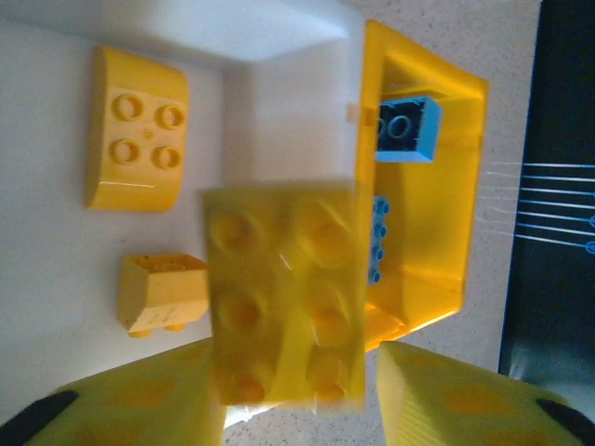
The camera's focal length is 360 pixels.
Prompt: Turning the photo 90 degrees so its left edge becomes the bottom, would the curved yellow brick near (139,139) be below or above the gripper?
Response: Below.

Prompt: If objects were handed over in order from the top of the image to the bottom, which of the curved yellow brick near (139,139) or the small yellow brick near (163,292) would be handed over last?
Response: The small yellow brick.

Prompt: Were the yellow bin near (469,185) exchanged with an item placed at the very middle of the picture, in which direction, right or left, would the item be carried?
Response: Right.

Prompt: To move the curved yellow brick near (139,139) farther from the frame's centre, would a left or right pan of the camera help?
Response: Right.

